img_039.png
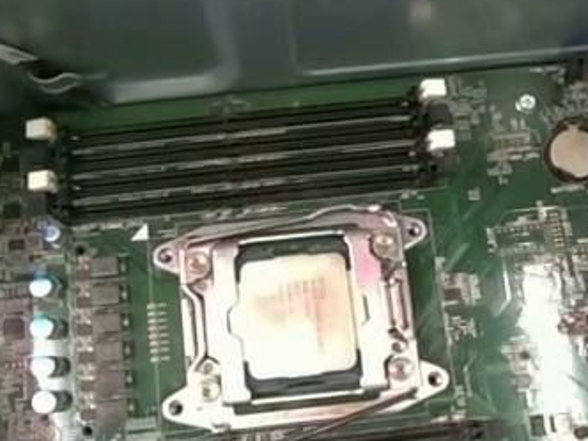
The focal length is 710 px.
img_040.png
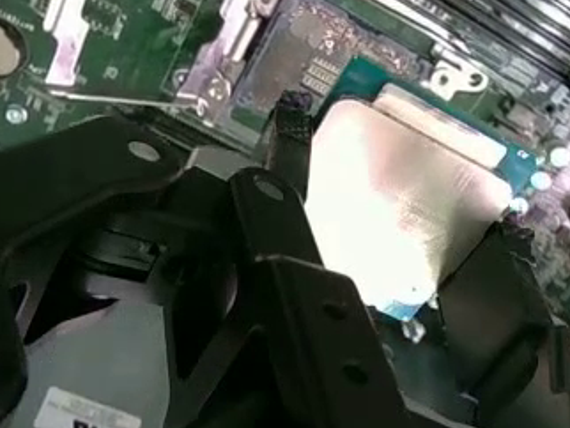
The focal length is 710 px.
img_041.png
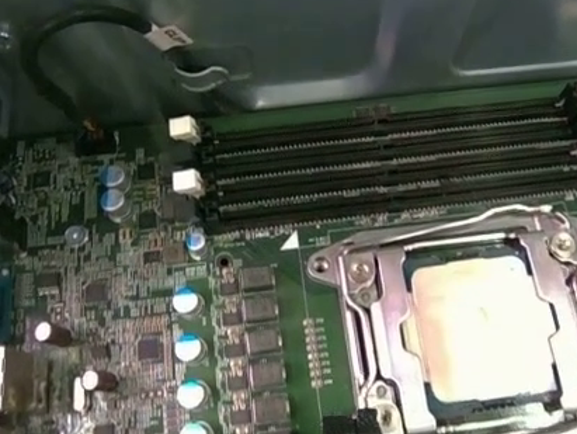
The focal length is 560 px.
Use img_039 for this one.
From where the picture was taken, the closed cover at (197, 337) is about 10.0 in away.
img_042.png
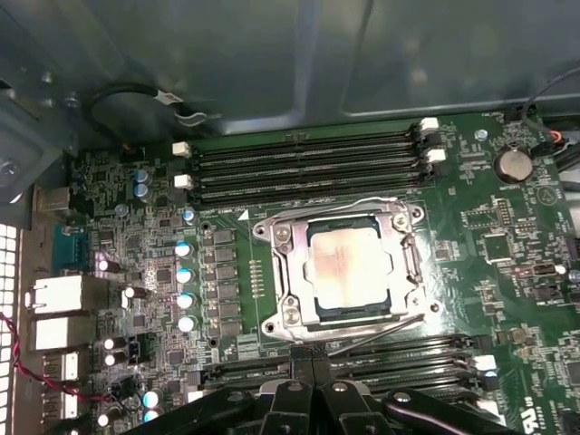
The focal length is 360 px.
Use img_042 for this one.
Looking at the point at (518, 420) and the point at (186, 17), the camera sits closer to the point at (186, 17).
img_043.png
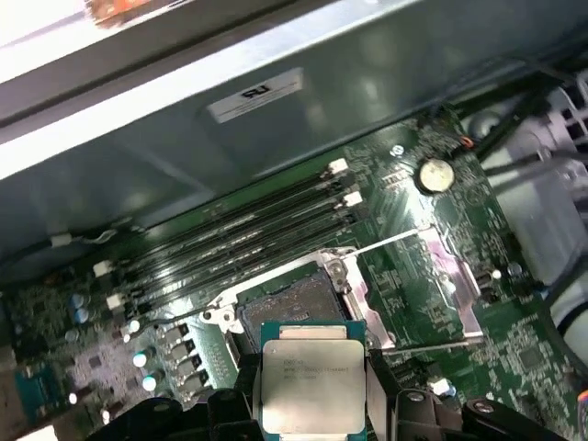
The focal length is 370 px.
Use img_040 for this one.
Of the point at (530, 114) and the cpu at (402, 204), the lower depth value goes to the cpu at (402, 204).
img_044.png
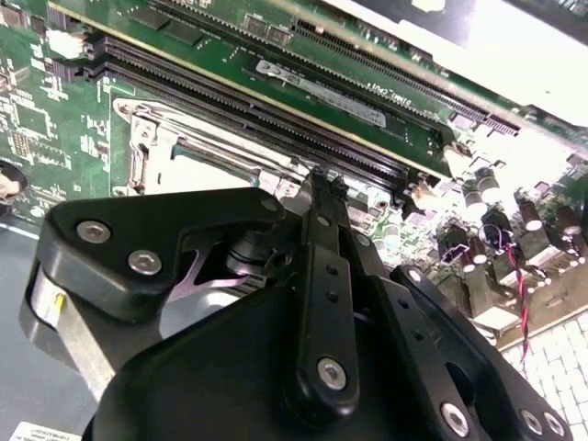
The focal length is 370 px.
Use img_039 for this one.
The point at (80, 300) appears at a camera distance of 10.3 in.
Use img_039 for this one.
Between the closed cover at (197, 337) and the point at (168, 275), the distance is 1.0 in.
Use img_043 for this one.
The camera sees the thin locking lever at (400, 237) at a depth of 8.7 in.
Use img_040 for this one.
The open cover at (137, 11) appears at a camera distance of 10.2 in.
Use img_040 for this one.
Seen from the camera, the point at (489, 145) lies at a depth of 5.5 in.
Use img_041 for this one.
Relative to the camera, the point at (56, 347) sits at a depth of 7.2 in.
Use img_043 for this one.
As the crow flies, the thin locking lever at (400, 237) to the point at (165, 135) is 6.1 in.
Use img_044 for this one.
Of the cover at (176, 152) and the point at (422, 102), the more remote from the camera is the cover at (176, 152).
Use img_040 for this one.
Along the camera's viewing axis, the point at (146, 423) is 8.9 in out.
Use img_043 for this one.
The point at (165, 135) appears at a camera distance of 4.5 in.
